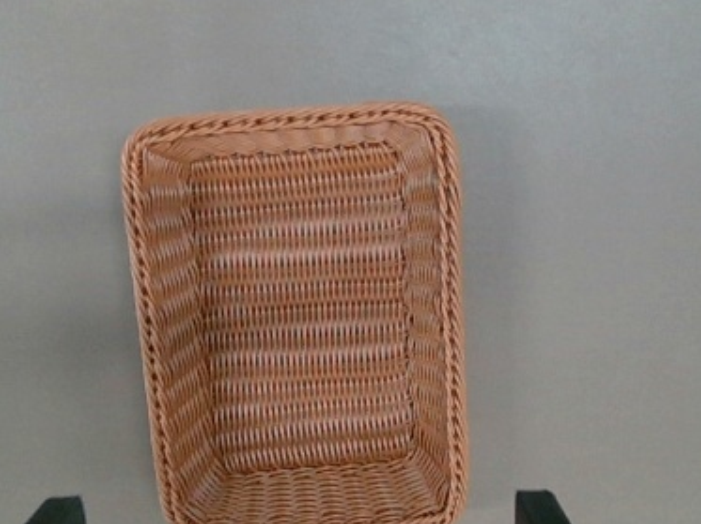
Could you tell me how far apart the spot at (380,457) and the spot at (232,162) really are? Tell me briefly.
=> roughly 11in
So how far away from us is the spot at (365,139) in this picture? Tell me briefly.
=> Roughly 22in.
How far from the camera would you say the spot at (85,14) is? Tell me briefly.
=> The depth is 22in.
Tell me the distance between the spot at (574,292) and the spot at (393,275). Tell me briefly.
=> About 6in.
